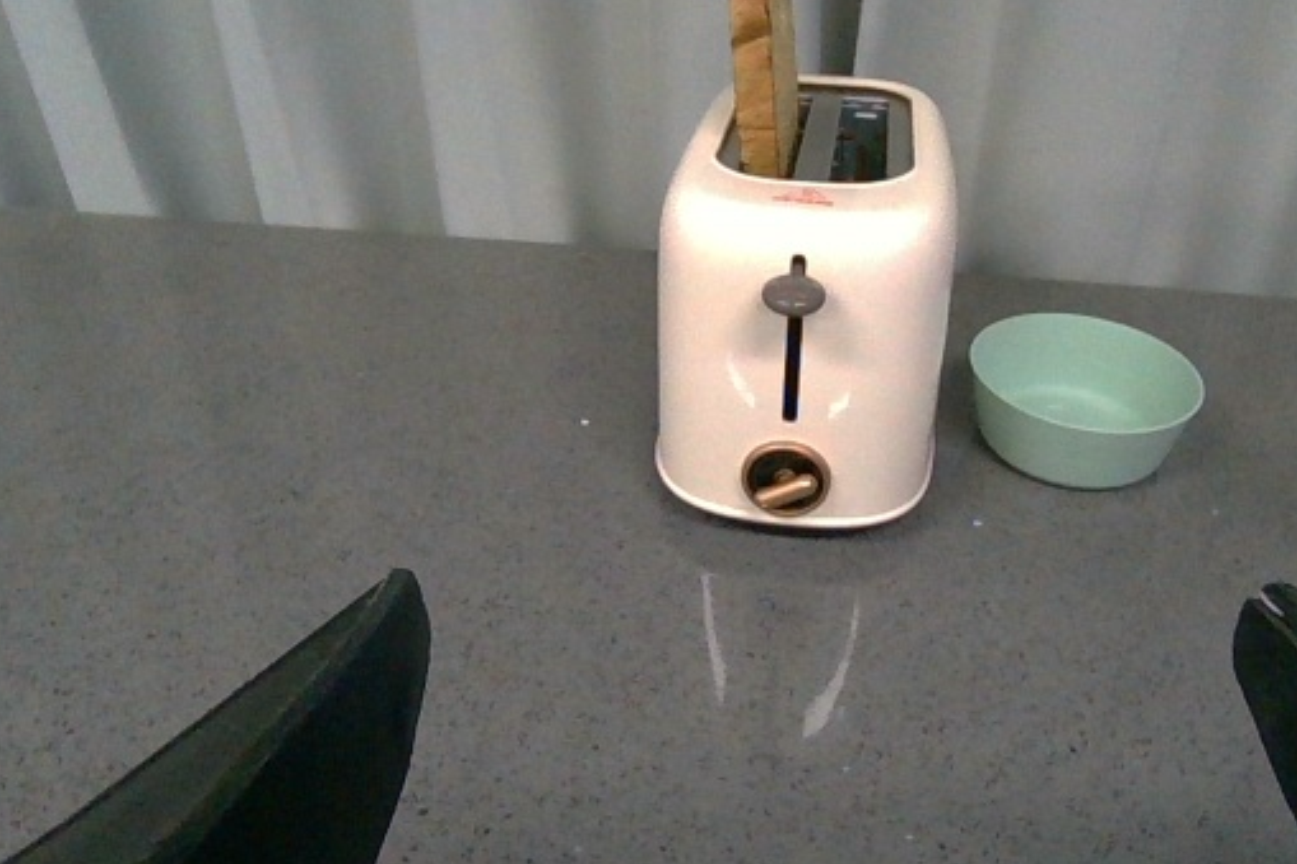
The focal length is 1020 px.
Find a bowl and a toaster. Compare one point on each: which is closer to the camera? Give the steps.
Bowl: at (1089, 398), depth ≈ 58.7 cm
Toaster: at (809, 347), depth ≈ 41.6 cm
Depths: 41.6 < 58.7
Closer: toaster
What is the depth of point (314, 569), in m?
0.457
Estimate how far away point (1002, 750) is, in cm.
37.7
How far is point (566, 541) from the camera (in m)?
0.476
